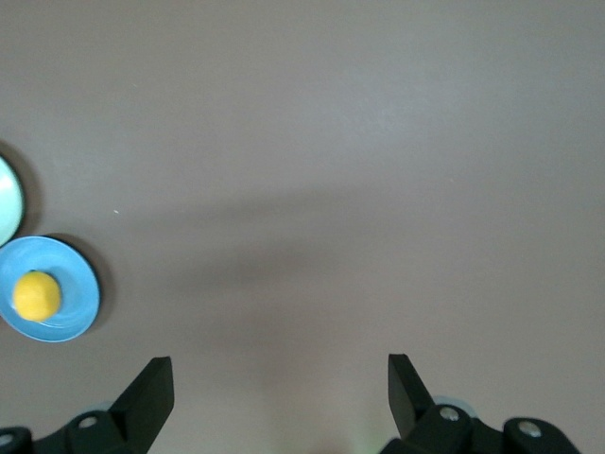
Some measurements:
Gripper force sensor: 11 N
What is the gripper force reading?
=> The gripper force reading is 11 N.
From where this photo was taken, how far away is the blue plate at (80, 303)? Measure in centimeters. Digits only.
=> 66.2
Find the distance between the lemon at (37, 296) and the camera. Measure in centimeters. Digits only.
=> 60.9
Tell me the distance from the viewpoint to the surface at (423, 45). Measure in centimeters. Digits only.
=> 54.0
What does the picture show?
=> A rounded yellow object sits on a blue round dish beside a partly visible teal one on a plain grey surface, with two black gripper fingers at the bottom edge.
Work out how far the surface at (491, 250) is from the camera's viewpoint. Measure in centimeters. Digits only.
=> 60.3
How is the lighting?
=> Dim, with soft reflections
